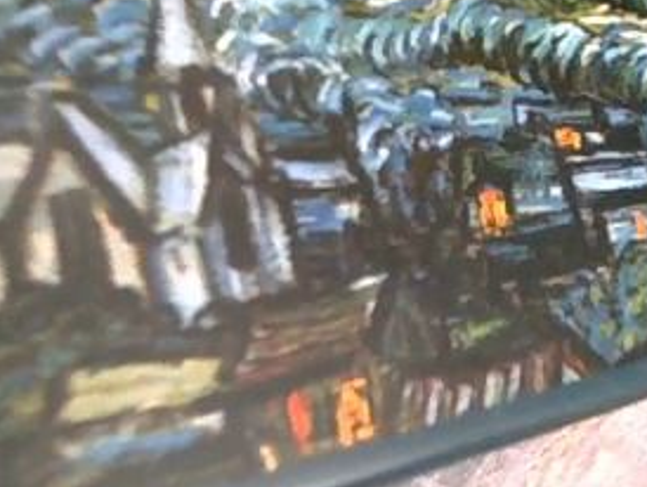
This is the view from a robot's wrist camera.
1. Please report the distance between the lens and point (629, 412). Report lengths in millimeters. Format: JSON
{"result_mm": 177}
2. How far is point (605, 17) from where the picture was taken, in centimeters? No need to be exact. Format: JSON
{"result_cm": 7}
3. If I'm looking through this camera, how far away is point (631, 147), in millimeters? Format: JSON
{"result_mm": 71}
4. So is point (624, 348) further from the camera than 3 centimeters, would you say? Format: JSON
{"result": true}
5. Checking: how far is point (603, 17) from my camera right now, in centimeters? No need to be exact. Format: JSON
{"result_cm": 7}
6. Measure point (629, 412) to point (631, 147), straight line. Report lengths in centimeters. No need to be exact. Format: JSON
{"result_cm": 12}
